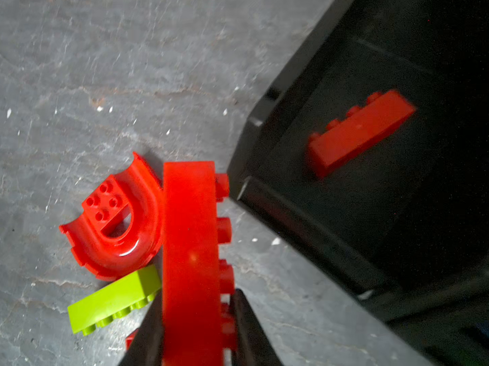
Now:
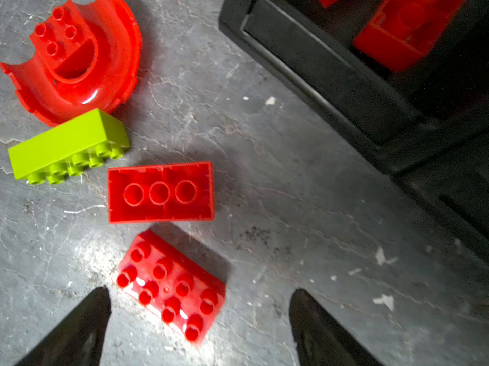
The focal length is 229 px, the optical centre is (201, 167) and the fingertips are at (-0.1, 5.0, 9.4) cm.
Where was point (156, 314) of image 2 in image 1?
out of view
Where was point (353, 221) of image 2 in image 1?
[368, 356]
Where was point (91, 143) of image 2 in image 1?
[132, 301]
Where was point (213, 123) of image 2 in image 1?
[229, 263]
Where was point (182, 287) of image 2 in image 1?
out of view
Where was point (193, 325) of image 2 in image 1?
out of view
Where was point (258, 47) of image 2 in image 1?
[253, 211]
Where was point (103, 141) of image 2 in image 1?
[141, 299]
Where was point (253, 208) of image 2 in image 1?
[274, 344]
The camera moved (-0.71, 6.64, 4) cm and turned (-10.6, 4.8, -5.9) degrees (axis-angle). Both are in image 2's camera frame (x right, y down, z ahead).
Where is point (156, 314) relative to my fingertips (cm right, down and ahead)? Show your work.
In image 1: out of view, so can't triangulate
Estimated depth ≈ 13.5 cm
Right of the camera ≈ -2.6 cm
Down from the camera ≈ 8.1 cm
From the fingertips = (right, down, depth) − fingertips = (-2.6, 8.1, 13.5) − (-0.1, 5.0, 9.4) = (-2.5, 3.1, 4.1) cm
Between the fingers? no
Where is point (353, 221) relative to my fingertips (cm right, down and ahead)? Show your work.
In image 1: (368, 356)
Lens distortion: small, but non-square pixels can throw off triangulation
Estimated depth ≈ 14.0 cm
Right of the camera ≈ 9.4 cm
Down from the camera ≈ 3.1 cm
From the fingertips = (right, down, depth) − fingertips = (9.4, 3.1, 14.0) − (-0.1, 5.0, 9.4) = (9.5, -1.9, 4.6) cm
Between the fingers? no
